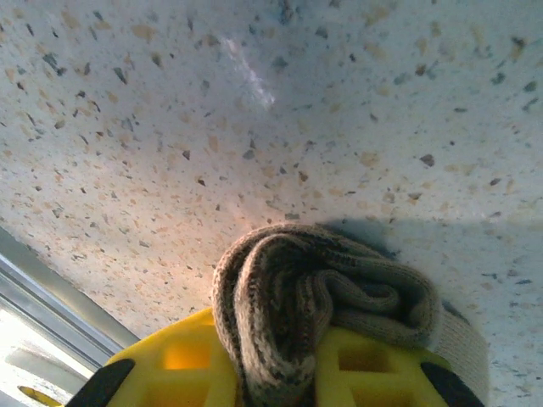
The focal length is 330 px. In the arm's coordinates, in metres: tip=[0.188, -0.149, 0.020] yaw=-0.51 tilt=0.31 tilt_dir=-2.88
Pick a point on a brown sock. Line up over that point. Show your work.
Brown sock: at (339, 288)
Where the gripper would land: (286, 282)
Error right in the picture ≈ 0.015 m
Error up in the picture ≈ 0.019 m
Picture right, in the arm's axes = (cos(yaw), sin(yaw)) = (cos(-0.51), sin(-0.51)) = (0.873, -0.488)
Picture up, in the arm's axes = (-sin(yaw), cos(yaw)) = (0.488, 0.873)
Move = error right * picture right + error up * picture up = 0.015 * (0.873, -0.488) + 0.019 * (0.488, 0.873) = (0.022, 0.009) m
New position = tip + move = (0.188, -0.149) + (0.022, 0.009) = (0.210, -0.140) m
Distance to move = sqrt(0.022^2 + 0.009^2) = 0.024 m
Already lined up (within 0.02 m)? 0.024 >= 0.02, so no
